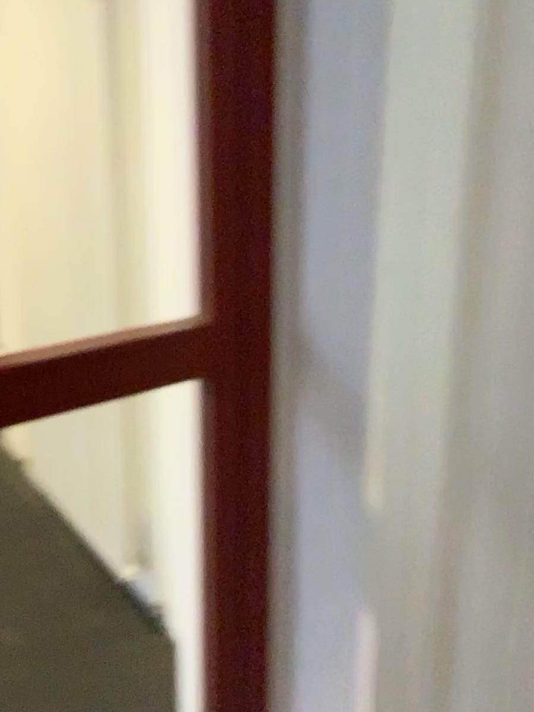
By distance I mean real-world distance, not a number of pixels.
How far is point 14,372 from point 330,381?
49 cm

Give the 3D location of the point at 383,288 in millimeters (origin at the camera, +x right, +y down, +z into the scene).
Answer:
(180, -105, 1477)

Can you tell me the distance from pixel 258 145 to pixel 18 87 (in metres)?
1.24

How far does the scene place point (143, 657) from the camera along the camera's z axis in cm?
251

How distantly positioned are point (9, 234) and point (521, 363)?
1775 mm

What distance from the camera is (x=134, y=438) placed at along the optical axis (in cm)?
235

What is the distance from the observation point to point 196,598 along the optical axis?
5.83 ft

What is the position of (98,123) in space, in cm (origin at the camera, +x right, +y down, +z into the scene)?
(-39, -54, 222)

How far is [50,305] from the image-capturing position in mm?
2519

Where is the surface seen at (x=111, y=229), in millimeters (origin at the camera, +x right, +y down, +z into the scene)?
(-366, -298, 2280)

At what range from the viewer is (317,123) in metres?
1.46

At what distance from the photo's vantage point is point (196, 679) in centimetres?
183

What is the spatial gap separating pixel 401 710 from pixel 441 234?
0.90m

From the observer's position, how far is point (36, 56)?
94.3 inches

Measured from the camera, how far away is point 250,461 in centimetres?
173

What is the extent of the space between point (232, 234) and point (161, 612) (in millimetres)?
1328

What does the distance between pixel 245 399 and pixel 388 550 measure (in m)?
0.36

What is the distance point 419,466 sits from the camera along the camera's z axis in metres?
1.63
